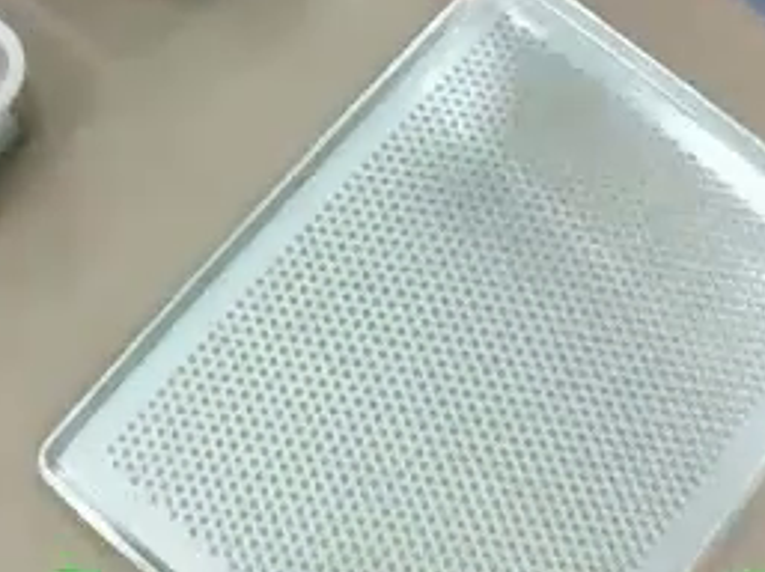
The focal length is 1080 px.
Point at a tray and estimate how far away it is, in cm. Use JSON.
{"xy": [474, 391], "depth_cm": 57.5}
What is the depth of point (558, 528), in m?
0.558
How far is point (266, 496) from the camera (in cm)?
55.6
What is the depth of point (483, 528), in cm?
55.6
